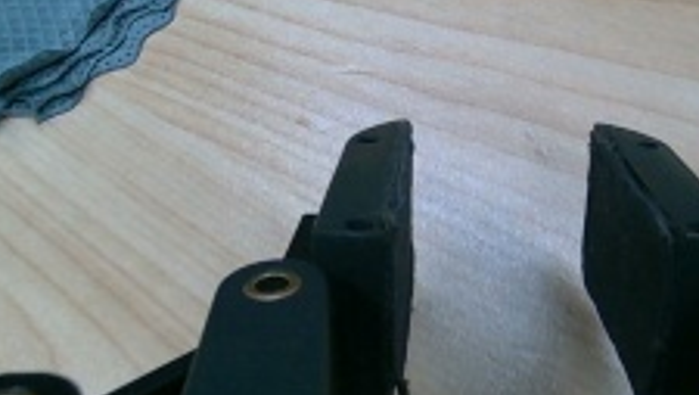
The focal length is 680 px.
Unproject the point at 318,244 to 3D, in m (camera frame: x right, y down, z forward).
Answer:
(-0.003, 0.005, 0.074)

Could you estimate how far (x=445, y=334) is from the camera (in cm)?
11.2

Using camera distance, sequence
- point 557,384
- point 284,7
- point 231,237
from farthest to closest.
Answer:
point 284,7
point 231,237
point 557,384

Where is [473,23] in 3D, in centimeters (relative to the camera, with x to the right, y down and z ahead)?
(2.7, -3.8, 14.4)

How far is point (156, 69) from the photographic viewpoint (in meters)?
0.150

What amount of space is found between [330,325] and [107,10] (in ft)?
0.385

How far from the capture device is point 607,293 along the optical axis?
0.282 feet

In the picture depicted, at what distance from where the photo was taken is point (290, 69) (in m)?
0.145

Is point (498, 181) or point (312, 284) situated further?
point (498, 181)

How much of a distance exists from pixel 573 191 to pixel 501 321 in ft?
0.094

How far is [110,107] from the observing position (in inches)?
5.76

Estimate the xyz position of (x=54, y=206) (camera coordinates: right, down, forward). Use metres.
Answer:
(-0.055, 0.001, 0.136)

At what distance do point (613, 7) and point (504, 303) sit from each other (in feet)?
0.241

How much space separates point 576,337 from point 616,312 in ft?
0.091

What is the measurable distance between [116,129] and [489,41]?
0.079 metres

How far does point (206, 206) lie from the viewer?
0.131 meters

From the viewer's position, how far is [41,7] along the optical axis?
16.3cm

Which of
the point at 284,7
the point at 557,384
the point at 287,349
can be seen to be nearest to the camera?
the point at 287,349

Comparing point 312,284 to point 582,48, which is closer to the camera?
point 312,284

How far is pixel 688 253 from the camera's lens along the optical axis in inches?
2.59

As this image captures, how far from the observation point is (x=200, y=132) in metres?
0.140

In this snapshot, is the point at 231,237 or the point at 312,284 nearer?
the point at 312,284

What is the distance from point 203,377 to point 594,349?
0.071 m
